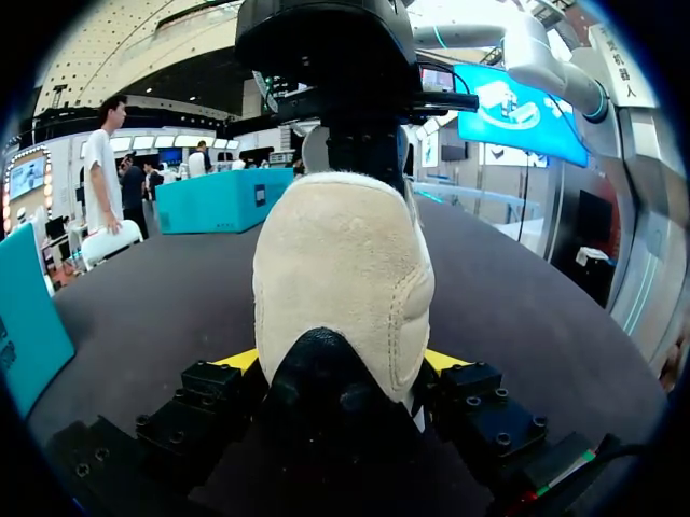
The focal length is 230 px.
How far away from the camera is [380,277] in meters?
0.068

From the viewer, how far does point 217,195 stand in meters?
0.433

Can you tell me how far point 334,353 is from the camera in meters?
0.064

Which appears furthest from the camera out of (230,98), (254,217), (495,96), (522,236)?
(230,98)

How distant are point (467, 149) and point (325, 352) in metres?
5.963

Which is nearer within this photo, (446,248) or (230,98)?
(446,248)

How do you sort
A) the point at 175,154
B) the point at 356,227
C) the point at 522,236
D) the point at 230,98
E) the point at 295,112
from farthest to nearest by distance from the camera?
the point at 230,98 → the point at 175,154 → the point at 522,236 → the point at 295,112 → the point at 356,227

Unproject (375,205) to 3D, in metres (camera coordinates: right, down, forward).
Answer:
(0.010, -0.018, 0.068)

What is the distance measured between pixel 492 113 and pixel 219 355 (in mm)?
1822

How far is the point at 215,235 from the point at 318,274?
1.582 feet

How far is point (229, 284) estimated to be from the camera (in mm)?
250

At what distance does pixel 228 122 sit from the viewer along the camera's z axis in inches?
230.79

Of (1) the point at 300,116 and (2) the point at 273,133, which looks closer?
(1) the point at 300,116

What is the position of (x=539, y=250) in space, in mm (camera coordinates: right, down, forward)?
(1677, -115, 1408)

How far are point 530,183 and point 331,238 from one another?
12.528 feet

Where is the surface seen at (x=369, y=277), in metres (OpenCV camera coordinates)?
(0.008, 0.004, 0.067)

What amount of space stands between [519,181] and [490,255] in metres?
3.778

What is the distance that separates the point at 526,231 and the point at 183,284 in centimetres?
214.7

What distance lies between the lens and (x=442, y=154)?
5451 mm

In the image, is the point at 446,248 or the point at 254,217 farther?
the point at 254,217

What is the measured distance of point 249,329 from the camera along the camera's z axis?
0.178 meters

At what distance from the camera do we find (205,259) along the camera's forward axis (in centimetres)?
32.4

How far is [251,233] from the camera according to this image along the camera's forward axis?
45.8cm
